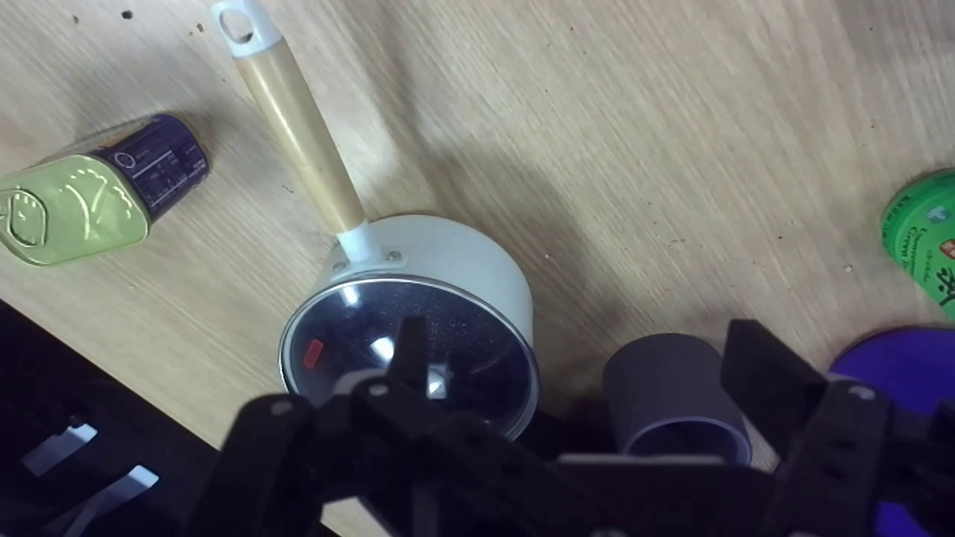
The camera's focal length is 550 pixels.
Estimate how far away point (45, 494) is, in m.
1.27
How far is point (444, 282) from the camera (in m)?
0.30
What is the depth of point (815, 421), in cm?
9.8
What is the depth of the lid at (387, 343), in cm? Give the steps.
Physical span ≈ 15.5 cm
Opposite edges: (285, 326), (536, 369)
Apparent span = √((536 - 285)² + (369 - 326)²) = 255 px
Distance from the camera = focal length · physical span / apparent span = 550 · 15.5 / 255 = 33.4 cm
